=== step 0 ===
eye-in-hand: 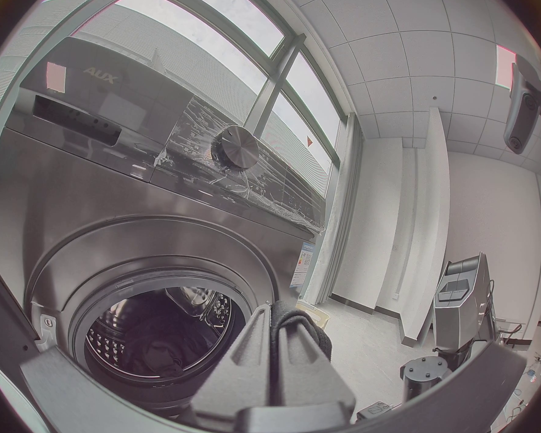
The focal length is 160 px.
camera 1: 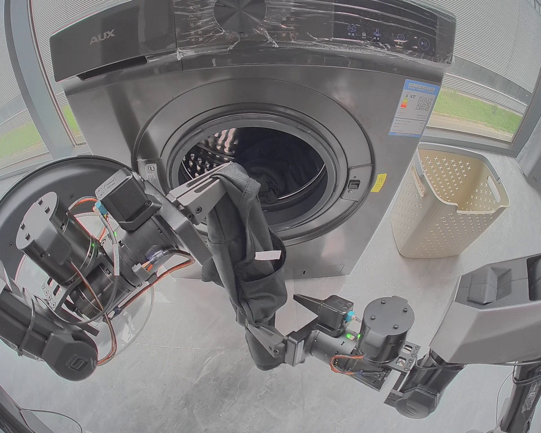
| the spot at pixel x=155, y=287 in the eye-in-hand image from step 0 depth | 5.8 inches |
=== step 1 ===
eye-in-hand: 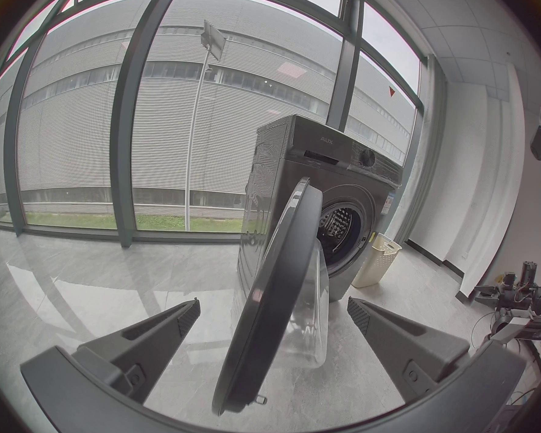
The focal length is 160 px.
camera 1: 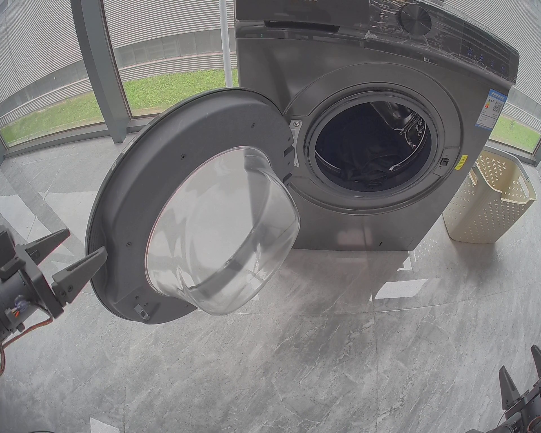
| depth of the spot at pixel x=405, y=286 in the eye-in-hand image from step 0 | 72.0 inches |
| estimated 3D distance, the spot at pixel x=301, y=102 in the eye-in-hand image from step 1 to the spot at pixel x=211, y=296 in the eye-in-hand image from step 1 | 56.0 inches |
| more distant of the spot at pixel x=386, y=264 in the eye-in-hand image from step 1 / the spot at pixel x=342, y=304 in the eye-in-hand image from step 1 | The spot at pixel x=386, y=264 in the eye-in-hand image from step 1 |
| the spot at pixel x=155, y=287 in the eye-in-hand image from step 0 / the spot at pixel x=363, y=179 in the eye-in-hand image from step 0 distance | 113.9 inches |
